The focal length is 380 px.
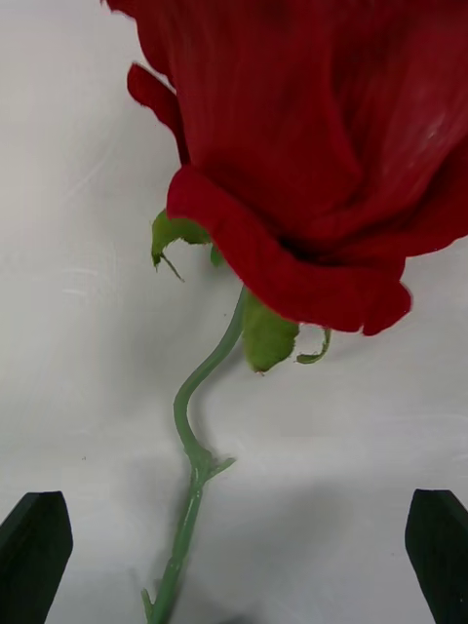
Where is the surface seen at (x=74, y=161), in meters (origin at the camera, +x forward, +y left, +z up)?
(0.116, 0.047, 0.046)

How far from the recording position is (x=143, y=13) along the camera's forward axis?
73mm

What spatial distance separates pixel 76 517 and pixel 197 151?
13.0 cm

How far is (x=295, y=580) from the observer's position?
138 millimetres

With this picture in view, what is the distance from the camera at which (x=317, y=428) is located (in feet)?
0.421

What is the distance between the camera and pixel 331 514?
13.3cm

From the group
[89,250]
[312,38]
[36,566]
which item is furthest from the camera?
[89,250]

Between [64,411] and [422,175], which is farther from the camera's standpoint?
[64,411]

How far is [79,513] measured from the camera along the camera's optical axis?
13.5 centimetres

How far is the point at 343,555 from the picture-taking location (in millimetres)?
136

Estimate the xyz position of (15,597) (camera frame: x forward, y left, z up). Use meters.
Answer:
(0.076, 0.043, -0.057)

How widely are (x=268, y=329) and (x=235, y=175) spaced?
0.029 m

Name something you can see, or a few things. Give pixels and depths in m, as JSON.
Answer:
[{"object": "artificial red rose", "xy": [311, 146], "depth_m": 0.059}]

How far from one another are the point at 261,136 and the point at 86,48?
0.083 metres

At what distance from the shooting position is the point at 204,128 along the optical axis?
0.234 feet

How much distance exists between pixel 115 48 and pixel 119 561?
0.170m

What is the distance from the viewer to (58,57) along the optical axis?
111mm
